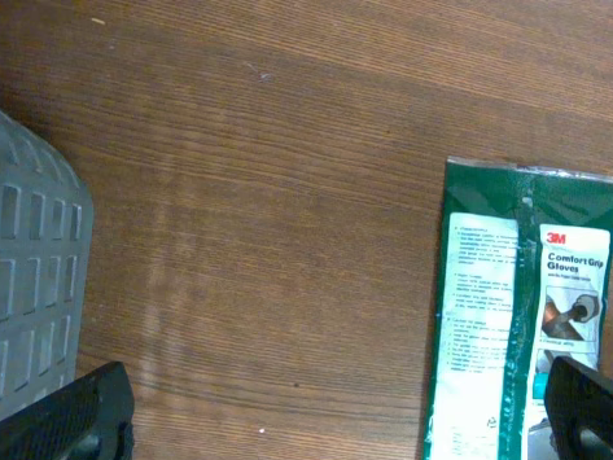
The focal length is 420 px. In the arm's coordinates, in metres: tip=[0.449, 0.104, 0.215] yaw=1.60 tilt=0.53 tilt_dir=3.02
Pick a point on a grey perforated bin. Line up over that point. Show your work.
Grey perforated bin: at (8, 196)
Going straight down, the gripper lands at: (314, 298)
Gap right in the picture ≈ -0.148 m
Gap up in the picture ≈ 0.057 m
Picture right, in the arm's axes = (cos(yaw), sin(yaw)) = (cos(1.60), sin(1.60)) = (-0.029, 1.000)
Picture up, in the arm's axes = (-sin(yaw), cos(yaw)) = (-1.000, -0.029)
Move = gap right * picture right + gap up * picture up = -0.148 * (-0.029, 1.000) + 0.057 * (-1.000, -0.029) = (-0.053, -0.150) m
New position = tip + move = (0.449, 0.104) + (-0.053, -0.150) = (0.396, -0.046) m
Distance to move = sqrt((-0.053)^2 + (-0.150)^2) = 0.159 m
Lined up before the move (within 0.02 m)? 0.159 >= 0.02, so no
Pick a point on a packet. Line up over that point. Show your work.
Packet: at (529, 215)
Going straight down, the gripper lands at: (314, 298)
Gap right in the picture ≈ 0.167 m
Gap up in the picture ≈ 0.064 m
Picture right, in the arm's axes = (cos(yaw), sin(yaw)) = (cos(1.60), sin(1.60)) = (-0.029, 1.000)
Picture up, in the arm's axes = (-sin(yaw), cos(yaw)) = (-1.000, -0.029)
Move = gap right * picture right + gap up * picture up = 0.167 * (-0.029, 1.000) + 0.064 * (-1.000, -0.029) = (-0.069, 0.165) m
New position = tip + move = (0.449, 0.104) + (-0.069, 0.165) = (0.380, 0.269) m
Distance to move = sqrt((-0.069)^2 + 0.165^2) = 0.179 m
Lined up before the move (within 0.02 m)? 0.179 >= 0.02, so no
